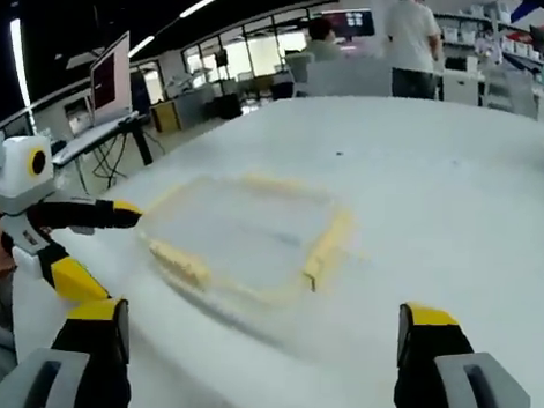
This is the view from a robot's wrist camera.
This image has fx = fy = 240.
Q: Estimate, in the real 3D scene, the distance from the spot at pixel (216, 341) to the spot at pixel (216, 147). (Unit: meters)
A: About 0.52m.
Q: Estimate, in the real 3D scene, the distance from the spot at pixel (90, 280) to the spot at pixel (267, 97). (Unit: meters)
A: About 5.03m.
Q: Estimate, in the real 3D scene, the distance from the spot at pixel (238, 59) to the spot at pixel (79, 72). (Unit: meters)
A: About 3.66m.
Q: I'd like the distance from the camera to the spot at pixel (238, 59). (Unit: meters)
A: About 4.74m.
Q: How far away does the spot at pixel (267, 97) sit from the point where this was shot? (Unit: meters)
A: About 4.65m.
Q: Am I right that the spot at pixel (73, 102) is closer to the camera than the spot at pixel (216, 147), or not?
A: No.
